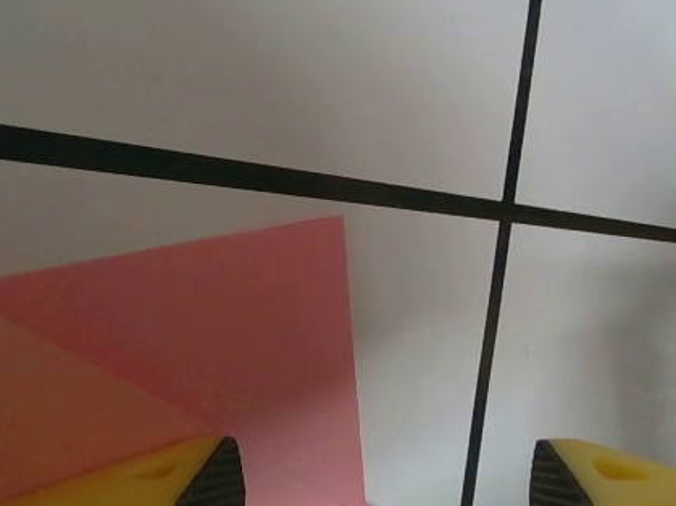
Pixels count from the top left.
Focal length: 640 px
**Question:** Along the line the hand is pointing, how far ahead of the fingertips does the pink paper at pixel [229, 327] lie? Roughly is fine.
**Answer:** The approach-axis offset between the TCP and the pink paper at pixel [229, 327] is 1cm.

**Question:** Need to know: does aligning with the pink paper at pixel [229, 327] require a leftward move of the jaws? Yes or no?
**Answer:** Yes

